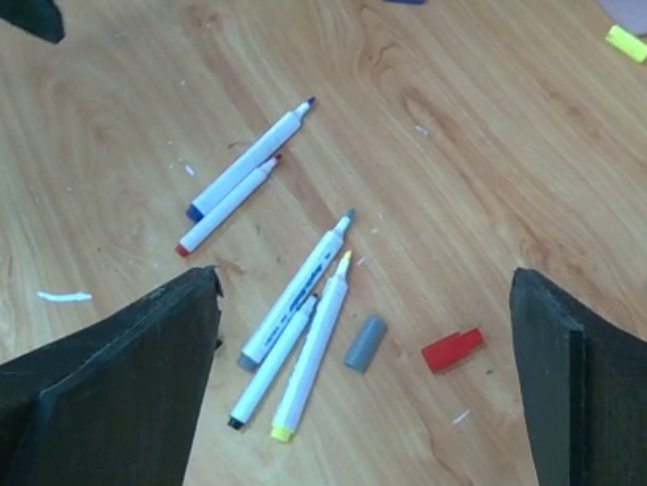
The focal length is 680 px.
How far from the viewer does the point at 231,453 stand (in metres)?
0.376

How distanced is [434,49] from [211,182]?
0.176m

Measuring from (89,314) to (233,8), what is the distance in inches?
9.31

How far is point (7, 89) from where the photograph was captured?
1.614 feet

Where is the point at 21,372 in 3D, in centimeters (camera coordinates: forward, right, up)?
(9.4, -3.9, -1.7)

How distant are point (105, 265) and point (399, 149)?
0.639ft

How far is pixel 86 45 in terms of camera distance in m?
0.499

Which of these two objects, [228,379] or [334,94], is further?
[334,94]

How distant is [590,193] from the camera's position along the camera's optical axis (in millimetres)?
402

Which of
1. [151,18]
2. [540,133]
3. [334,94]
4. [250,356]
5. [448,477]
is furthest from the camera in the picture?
[151,18]

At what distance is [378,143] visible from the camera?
1.430 feet

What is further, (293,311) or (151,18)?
(151,18)

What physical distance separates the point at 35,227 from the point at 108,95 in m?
0.102

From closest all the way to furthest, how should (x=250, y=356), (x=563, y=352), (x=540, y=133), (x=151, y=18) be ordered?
(x=563, y=352)
(x=250, y=356)
(x=540, y=133)
(x=151, y=18)

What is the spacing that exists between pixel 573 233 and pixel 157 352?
13.06 inches

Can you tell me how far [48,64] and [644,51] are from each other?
414 mm

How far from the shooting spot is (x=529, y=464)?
0.352 meters

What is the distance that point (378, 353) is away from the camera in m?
0.385

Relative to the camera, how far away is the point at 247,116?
45.7 centimetres

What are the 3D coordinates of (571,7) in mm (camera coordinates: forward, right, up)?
(456, 176, 166)

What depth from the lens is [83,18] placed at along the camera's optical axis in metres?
0.510

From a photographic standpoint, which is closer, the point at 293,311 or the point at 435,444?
the point at 435,444

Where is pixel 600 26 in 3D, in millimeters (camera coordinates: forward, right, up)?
(447, 192, 150)
